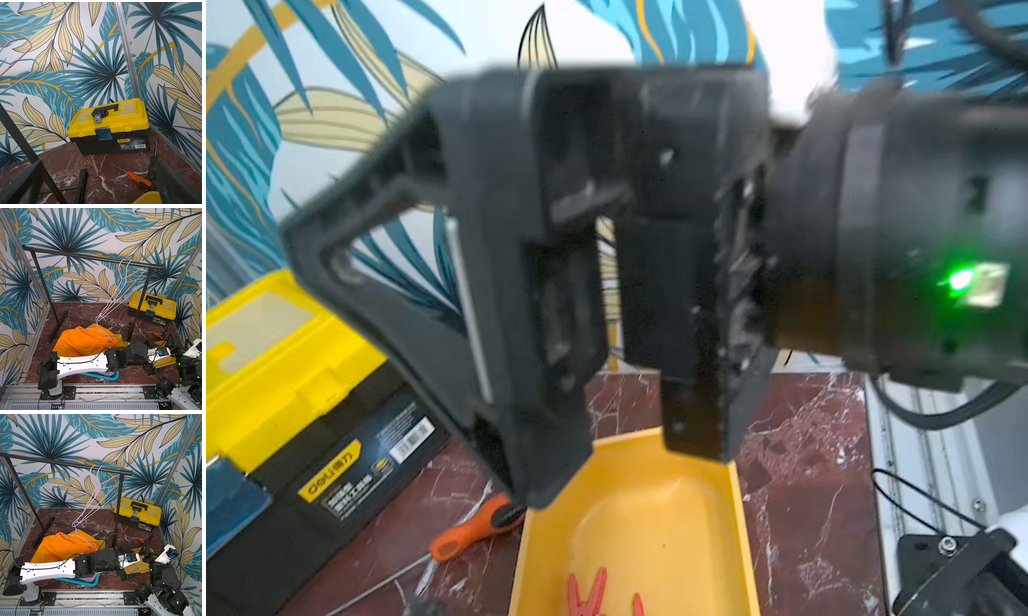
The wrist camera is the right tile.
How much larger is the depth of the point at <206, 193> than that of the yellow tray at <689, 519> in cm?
21.8

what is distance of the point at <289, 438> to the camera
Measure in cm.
44.8

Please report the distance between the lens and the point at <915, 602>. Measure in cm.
21.8

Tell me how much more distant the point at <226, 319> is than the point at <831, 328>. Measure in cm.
42.0

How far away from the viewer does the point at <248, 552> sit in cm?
45.4

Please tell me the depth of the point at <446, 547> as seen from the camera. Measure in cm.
47.7

